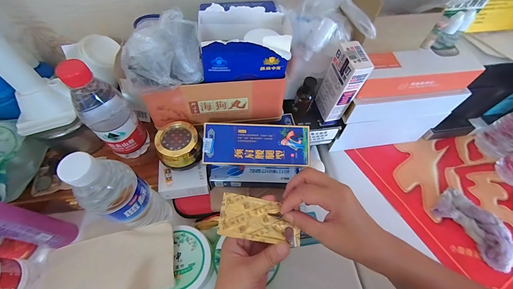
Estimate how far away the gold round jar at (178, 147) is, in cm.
35.9
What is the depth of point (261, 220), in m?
0.29
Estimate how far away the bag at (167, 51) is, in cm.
28.5
